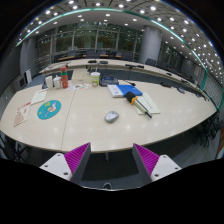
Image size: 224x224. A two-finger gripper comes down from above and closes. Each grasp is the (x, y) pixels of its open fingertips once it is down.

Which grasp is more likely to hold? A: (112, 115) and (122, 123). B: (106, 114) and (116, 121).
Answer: B

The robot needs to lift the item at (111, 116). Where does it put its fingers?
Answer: [[104, 116], [116, 121]]

